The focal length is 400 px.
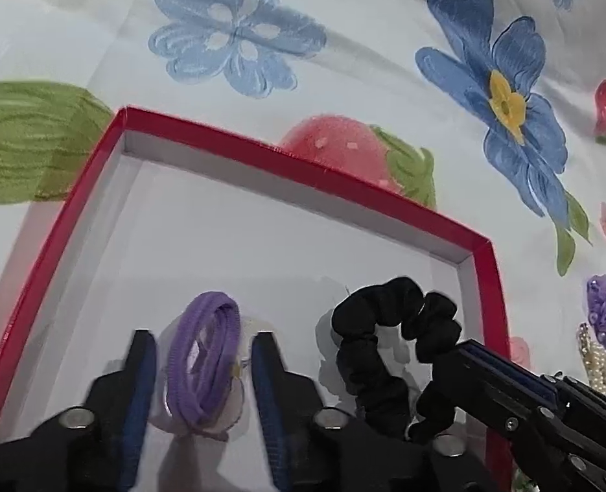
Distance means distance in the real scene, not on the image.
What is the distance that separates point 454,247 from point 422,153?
64 mm

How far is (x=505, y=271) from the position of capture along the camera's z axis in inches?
10.17

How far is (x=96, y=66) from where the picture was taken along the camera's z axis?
171 mm

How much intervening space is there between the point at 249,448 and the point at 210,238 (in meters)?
0.089

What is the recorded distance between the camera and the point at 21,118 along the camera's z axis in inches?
5.35

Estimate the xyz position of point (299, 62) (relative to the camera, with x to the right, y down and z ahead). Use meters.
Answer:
(0.002, -0.118, 0.241)

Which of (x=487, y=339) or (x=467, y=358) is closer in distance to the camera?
(x=467, y=358)

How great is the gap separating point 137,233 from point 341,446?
0.120 meters

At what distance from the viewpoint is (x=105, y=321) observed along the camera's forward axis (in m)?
0.131

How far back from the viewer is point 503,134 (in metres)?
0.353

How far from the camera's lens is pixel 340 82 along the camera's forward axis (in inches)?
9.74

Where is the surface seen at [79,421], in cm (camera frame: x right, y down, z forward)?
(-4.5, 3.8, 6.9)

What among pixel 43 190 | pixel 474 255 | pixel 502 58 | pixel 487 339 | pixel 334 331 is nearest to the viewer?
pixel 43 190

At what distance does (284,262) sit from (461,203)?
0.143m

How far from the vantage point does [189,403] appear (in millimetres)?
117

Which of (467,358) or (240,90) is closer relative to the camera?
(467,358)

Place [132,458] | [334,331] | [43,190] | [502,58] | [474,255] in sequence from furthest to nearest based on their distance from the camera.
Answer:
[502,58] → [474,255] → [334,331] → [43,190] → [132,458]

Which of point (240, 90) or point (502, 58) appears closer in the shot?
point (240, 90)

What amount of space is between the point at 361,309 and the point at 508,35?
40.1cm

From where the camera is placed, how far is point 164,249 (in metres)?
0.157

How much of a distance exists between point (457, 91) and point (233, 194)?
257 millimetres

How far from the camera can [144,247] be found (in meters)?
0.153

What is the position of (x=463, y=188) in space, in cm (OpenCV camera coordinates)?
(11.4, -3.9, 26.4)
